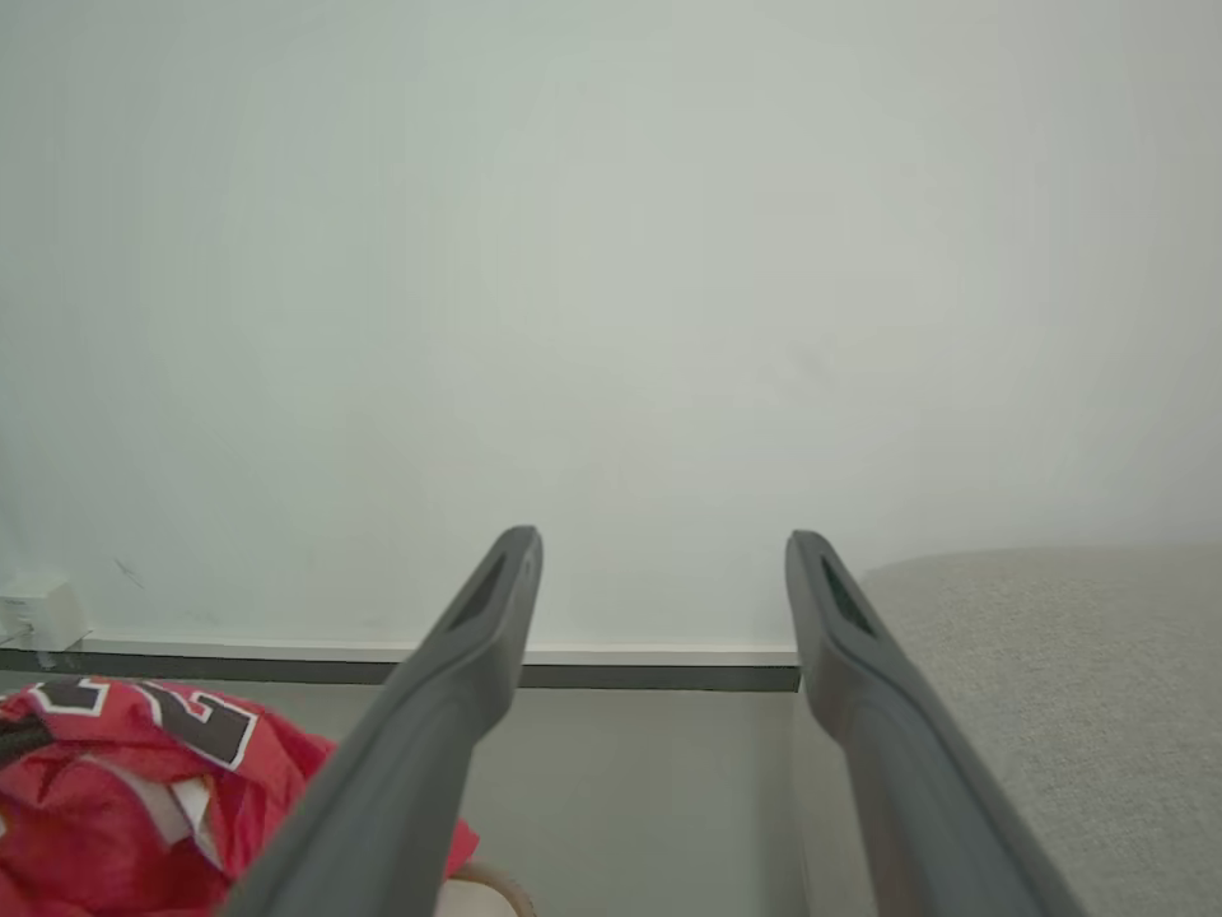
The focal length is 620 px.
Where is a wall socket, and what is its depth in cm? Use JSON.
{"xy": [36, 609], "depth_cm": 81.5}
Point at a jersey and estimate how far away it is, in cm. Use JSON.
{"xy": [112, 776], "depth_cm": 23.5}
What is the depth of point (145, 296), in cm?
67.1
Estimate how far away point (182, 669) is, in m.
0.88
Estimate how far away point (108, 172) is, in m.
0.62
